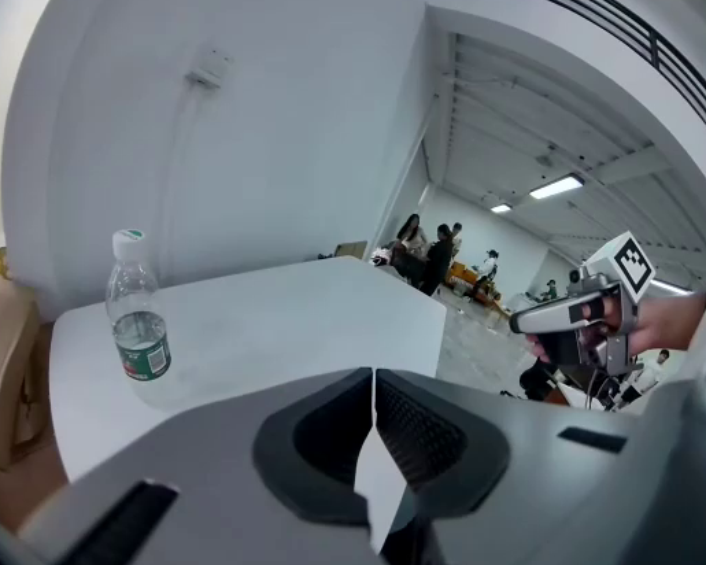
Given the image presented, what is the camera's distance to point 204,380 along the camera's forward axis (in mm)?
273

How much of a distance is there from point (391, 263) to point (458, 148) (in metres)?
2.519

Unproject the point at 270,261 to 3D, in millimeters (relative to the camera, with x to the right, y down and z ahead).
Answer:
(-339, -85, 828)

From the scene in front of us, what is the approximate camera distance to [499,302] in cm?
446.5

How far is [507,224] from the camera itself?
14.241 feet

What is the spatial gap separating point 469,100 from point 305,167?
2312 millimetres

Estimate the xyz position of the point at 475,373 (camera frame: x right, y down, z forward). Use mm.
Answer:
(1634, 1271, 2418)

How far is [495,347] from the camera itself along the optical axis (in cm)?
324.9

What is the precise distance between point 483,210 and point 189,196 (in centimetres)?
578.3

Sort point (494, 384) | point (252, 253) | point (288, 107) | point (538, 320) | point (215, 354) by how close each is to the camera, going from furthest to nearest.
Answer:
1. point (494, 384)
2. point (252, 253)
3. point (288, 107)
4. point (215, 354)
5. point (538, 320)

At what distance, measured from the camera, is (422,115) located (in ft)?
5.252

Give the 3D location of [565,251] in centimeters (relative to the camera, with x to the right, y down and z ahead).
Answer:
(535.9, -74.0, 366.5)

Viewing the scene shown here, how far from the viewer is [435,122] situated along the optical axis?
7.200 feet

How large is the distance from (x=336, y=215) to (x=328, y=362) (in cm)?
92.5

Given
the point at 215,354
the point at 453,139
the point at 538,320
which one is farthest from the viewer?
the point at 453,139

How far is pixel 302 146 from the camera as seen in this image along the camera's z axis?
649 millimetres

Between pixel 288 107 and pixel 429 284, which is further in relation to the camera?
pixel 429 284

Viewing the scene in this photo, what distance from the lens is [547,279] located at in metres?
4.027

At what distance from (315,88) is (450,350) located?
317.5 centimetres

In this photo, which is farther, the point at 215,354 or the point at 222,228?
the point at 222,228

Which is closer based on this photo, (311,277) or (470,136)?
(311,277)

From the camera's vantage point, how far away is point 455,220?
4815 mm

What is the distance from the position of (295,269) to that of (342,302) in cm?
21.5
